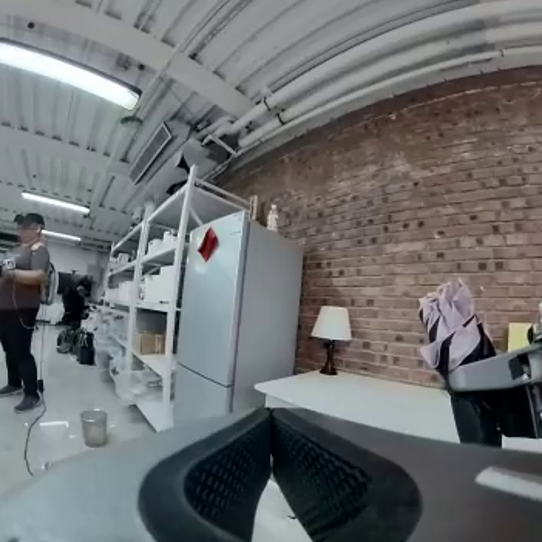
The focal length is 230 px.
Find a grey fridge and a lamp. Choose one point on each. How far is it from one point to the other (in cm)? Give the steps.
Grey fridge: pixel (241, 295), depth ≈ 109.3 cm
Lamp: pixel (334, 320), depth ≈ 118.1 cm
Difference in the image plane ≈ 48.3 cm
Depth difference = 118.1 - 109.3 = 8.8 cm
Straight-line distance = √(difference in the image plane² + depth difference²) = √(48.3² + 8.8²) = 49.1 cm
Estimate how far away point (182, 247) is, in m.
1.413
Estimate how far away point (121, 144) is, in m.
2.282
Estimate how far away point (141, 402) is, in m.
1.736
